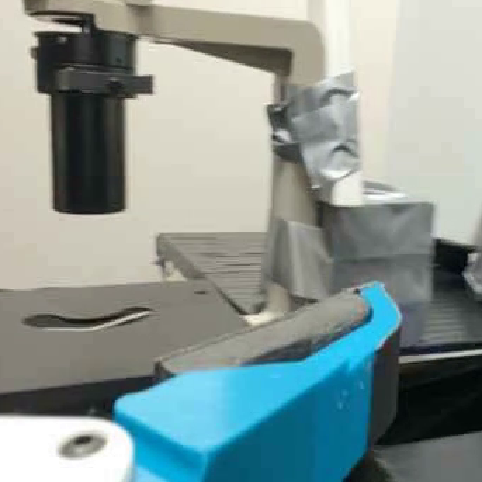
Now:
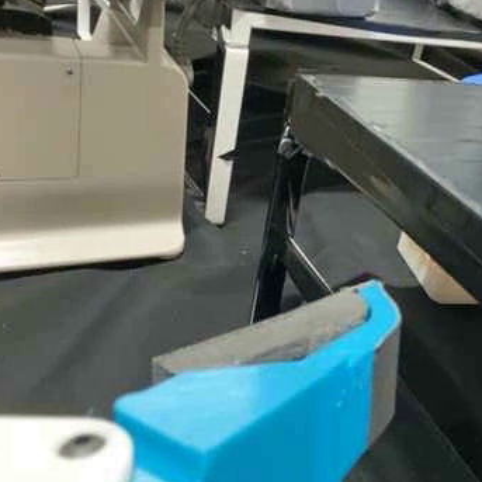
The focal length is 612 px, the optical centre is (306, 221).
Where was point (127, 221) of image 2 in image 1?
out of view
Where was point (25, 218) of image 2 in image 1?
out of view
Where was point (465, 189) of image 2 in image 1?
out of view
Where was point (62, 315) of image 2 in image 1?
out of view
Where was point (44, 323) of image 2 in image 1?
out of view
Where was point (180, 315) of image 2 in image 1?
out of view
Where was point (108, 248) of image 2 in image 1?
out of view
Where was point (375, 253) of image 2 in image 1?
out of view
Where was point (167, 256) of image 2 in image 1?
out of view
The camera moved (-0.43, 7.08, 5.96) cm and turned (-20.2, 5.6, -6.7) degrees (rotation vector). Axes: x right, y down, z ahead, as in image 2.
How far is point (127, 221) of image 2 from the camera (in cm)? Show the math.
Same point in image 1: out of view, so can't triangulate
Depth ≈ 39.7 cm
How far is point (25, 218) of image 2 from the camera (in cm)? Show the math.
Same point in image 1: out of view, so can't triangulate
Depth ≈ 36.7 cm
